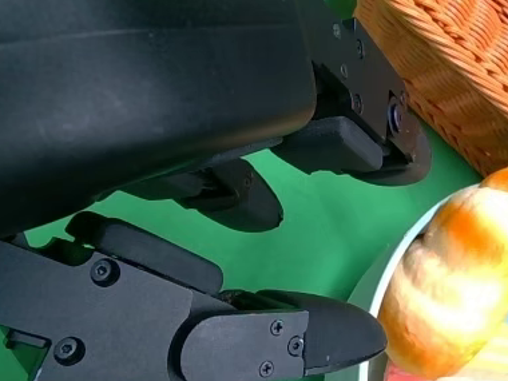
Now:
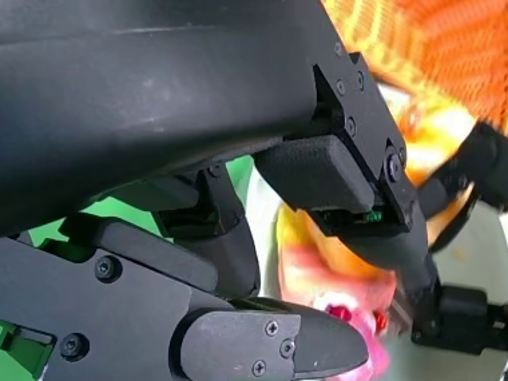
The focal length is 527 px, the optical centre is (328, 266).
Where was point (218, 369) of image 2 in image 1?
on the gripper
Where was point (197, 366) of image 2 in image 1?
on the gripper
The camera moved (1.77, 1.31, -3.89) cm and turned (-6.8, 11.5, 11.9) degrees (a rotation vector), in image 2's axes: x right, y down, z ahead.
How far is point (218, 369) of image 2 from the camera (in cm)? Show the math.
Match in image 1: it moves with the camera, so can't triangulate
Depth ≈ 9.8 cm
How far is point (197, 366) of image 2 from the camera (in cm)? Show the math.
Match in image 1: it moves with the camera, so can't triangulate
Depth ≈ 9.5 cm
